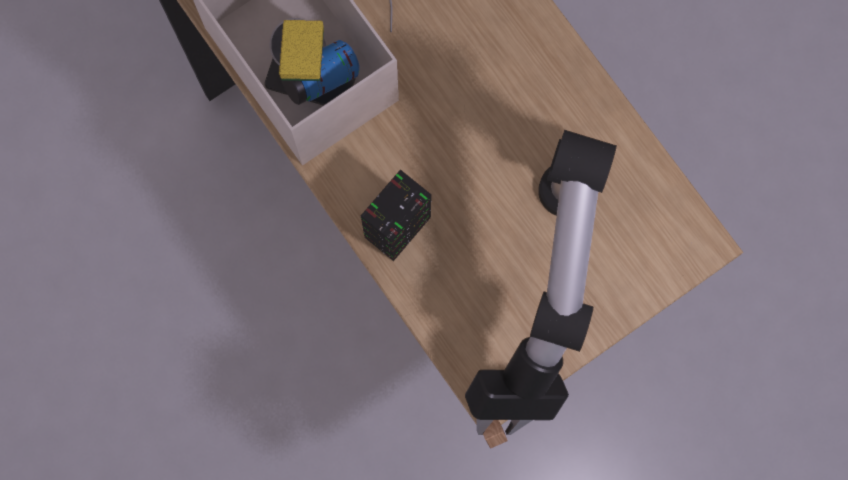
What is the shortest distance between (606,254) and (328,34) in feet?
2.00

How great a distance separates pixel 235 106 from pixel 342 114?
3.706 feet

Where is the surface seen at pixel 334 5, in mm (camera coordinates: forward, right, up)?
(2508, -151, 396)

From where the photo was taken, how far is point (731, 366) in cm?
337.1

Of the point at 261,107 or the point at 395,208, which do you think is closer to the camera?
the point at 395,208

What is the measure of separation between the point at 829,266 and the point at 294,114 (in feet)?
4.84

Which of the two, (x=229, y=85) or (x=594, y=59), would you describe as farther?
(x=229, y=85)

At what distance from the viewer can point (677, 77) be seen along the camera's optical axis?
3.50 metres

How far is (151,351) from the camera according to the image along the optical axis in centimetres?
337.4

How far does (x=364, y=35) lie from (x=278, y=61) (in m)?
0.16

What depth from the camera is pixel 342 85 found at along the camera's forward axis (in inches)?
100.06

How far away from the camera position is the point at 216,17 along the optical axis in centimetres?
255.1

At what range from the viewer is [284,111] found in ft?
8.34

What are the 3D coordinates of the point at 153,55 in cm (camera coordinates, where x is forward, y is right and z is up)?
(351.2, -64.0, 43.7)

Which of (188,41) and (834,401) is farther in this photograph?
(834,401)

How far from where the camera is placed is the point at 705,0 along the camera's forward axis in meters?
3.54

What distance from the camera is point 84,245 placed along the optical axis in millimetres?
3422
